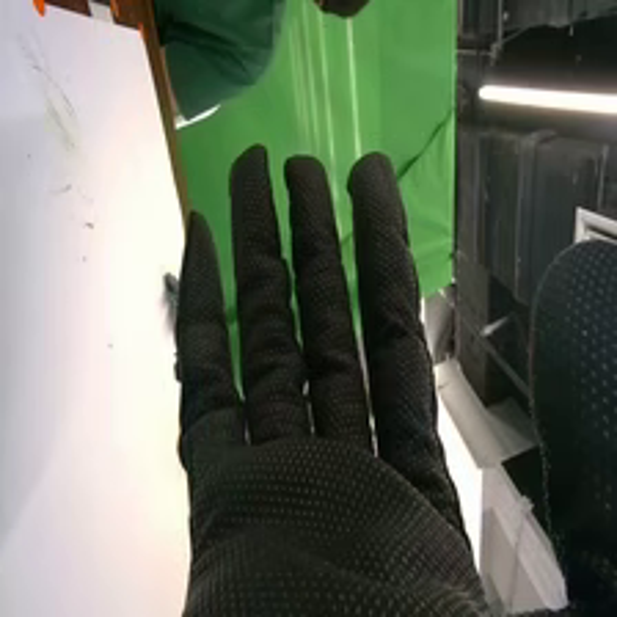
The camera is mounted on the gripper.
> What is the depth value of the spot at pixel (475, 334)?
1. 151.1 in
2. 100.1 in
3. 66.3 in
1.
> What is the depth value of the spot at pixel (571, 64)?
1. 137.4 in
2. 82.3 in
2.
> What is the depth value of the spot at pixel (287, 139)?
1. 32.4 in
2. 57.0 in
2.
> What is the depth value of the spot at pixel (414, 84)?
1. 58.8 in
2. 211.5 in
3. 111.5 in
1.
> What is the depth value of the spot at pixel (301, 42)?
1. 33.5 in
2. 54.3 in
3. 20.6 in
2.
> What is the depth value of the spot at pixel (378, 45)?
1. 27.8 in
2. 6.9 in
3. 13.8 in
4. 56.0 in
4.
